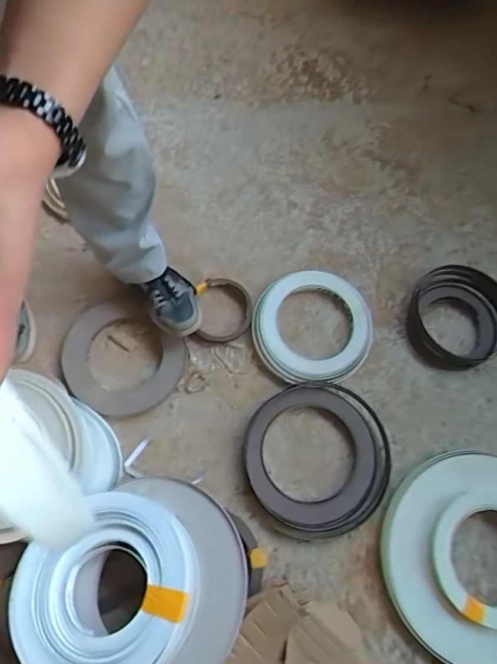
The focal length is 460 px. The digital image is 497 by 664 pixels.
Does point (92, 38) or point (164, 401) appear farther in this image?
point (164, 401)

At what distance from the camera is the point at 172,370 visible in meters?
0.97

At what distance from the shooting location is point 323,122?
3.913 feet

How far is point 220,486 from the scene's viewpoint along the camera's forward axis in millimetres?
909

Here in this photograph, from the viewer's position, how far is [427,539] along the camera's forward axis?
86.2 centimetres

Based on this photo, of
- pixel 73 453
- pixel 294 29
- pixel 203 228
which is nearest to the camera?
pixel 73 453

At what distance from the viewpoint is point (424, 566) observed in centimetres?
85.3

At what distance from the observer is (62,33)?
27.4 centimetres

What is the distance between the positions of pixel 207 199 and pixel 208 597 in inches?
33.36

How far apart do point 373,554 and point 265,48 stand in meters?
1.29

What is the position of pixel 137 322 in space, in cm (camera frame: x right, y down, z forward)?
(-24.1, -2.0, 98.7)

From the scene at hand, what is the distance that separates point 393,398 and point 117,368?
59.6cm

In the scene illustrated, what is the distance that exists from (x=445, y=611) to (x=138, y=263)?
856 mm

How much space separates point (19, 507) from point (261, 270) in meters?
0.68

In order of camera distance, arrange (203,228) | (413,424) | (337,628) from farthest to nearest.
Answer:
(203,228) → (413,424) → (337,628)

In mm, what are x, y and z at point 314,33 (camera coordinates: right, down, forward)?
(193, -873, 1337)

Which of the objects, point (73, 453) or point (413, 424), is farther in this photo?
point (413, 424)

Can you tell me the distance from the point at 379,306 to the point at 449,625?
2.057 ft

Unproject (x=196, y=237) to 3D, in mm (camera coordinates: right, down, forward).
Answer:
(-125, -228, 1109)

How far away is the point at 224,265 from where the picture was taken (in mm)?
1078

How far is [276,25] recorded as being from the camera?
1307 millimetres

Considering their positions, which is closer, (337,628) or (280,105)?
(337,628)

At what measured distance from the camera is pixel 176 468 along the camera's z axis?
0.93 meters
